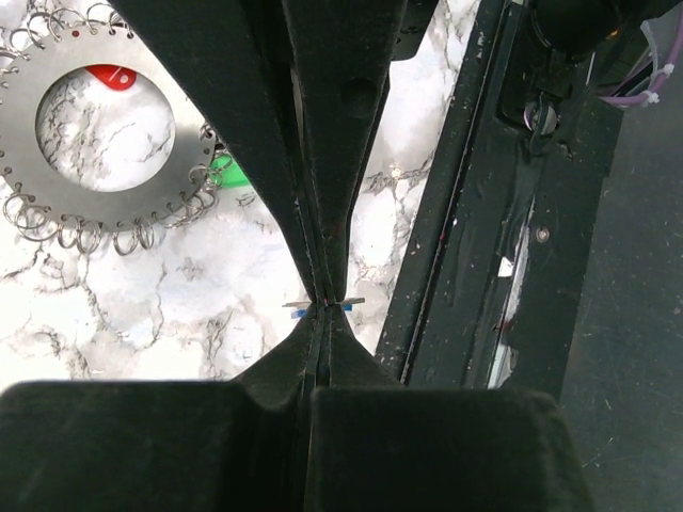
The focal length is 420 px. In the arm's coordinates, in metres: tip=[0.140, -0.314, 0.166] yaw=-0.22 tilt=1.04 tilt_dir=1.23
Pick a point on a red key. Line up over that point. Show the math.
Red key: at (120, 79)
Where the gripper would land: (293, 320)
Gap right in the image ≈ -0.122 m
Gap up in the image ≈ 0.164 m
Image right, in the arm's axes = (cos(yaw), sin(yaw)) = (cos(-0.22), sin(-0.22)) = (0.976, -0.218)
Image up, in the arm's axes = (-sin(yaw), cos(yaw)) = (0.218, 0.976)
Move = gap right × image right + gap up × image up = -0.122 × (0.976, -0.218) + 0.164 × (0.218, 0.976) = (-0.083, 0.187) m
Target = tip + move = (0.140, -0.314) + (-0.083, 0.187) = (0.057, -0.127) m
Length of the move = √((-0.083)² + 0.187²) = 0.205 m
Lined up to begin with (within 0.02 m)? 0.205 ≥ 0.02, so no
